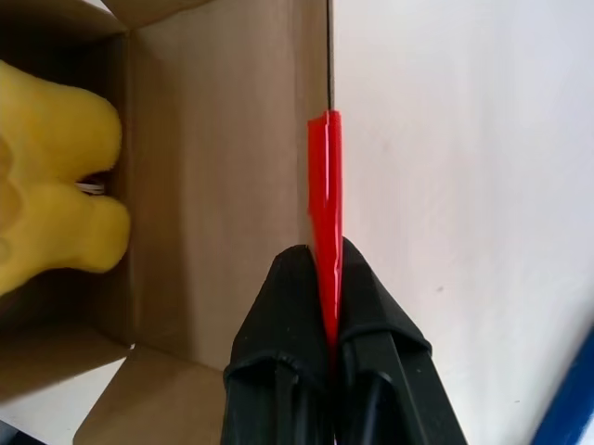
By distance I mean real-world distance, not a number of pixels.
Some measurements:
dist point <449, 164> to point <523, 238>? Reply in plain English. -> Taking depth into account, point <449, 164> and point <523, 238> are 5.6 centimeters apart.
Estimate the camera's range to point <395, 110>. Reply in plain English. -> The range from the camera to point <395, 110> is 19.3 centimeters.
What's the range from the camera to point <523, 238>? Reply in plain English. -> The distance from the camera to point <523, 238> comes out to 19.3 centimeters.
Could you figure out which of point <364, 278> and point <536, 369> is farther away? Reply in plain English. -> Of point <364, 278> and point <536, 369>, the one farther from the camera is point <536, 369>.
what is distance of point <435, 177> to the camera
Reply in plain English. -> Point <435, 177> sits 19.4 centimeters from the camera.
